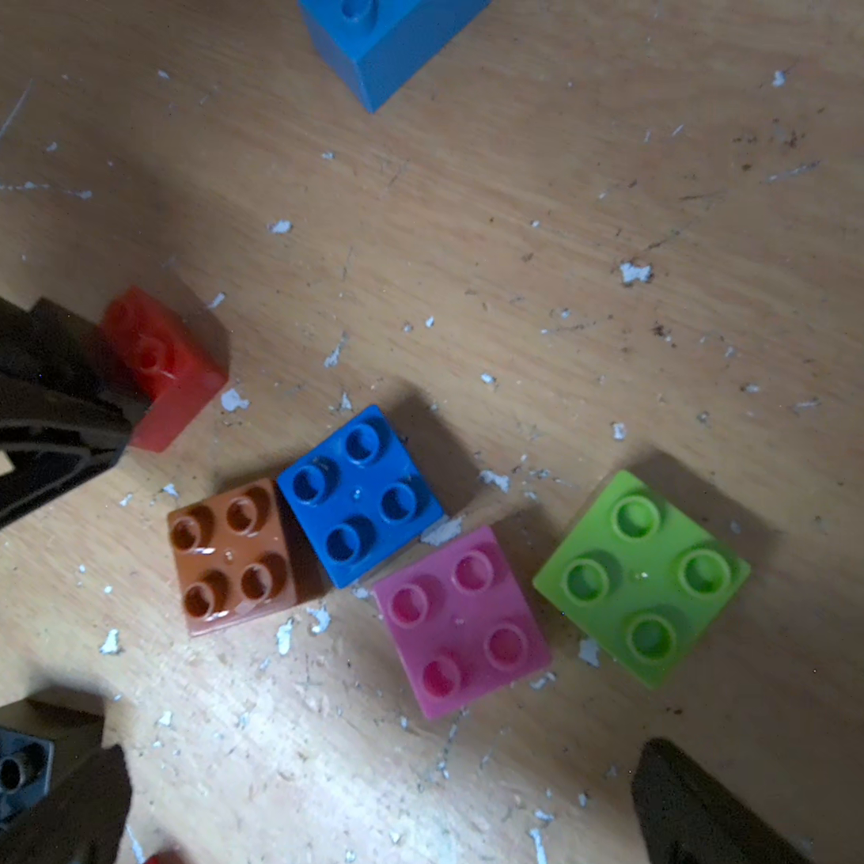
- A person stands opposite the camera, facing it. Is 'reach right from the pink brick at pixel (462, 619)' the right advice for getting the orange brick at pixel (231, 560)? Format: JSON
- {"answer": "yes"}
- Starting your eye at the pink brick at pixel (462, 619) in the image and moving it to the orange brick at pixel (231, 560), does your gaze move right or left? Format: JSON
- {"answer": "left"}
